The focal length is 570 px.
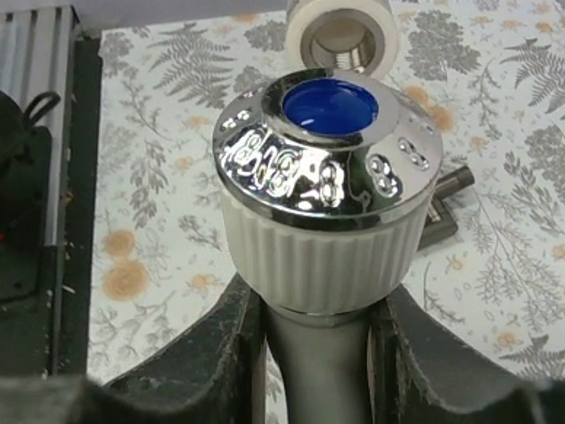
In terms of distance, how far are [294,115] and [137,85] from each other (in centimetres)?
60.3

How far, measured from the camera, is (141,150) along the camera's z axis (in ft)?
1.98

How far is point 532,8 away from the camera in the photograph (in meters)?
0.71

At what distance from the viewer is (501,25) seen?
2.267 feet

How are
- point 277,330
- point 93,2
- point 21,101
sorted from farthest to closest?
point 93,2 → point 21,101 → point 277,330

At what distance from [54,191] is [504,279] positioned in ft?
1.43

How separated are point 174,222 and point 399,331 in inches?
18.50

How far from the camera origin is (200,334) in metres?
0.10

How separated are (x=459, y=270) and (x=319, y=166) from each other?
1.475ft

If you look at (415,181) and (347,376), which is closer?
(415,181)

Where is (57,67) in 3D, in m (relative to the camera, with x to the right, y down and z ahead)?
(-0.260, -0.168, 0.681)

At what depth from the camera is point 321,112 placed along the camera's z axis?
92mm

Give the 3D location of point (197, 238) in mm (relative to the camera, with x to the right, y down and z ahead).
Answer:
(-78, 24, 538)

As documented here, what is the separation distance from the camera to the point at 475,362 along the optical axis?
8.3 centimetres

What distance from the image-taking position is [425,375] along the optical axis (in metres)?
0.08

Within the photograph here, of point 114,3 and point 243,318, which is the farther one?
point 114,3

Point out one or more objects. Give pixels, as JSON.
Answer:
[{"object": "water faucet", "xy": [328, 185]}]

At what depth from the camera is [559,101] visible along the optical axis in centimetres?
61.2
